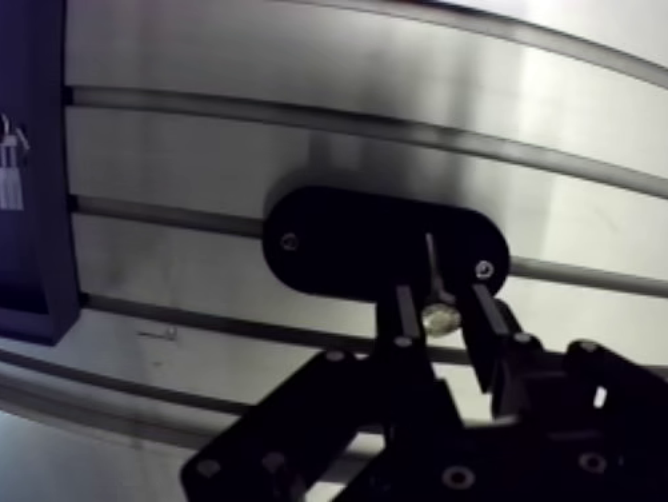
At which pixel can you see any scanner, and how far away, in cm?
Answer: I can't spot any scanner.
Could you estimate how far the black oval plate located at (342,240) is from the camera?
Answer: about 21 cm
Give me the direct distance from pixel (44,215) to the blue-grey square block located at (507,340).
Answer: The camera can't see the blue-grey square block from here.
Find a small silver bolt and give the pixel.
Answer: (431,265)
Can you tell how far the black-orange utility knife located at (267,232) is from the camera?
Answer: I don't see the black-orange utility knife anywhere in the frame.
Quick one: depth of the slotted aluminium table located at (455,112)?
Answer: about 19 cm
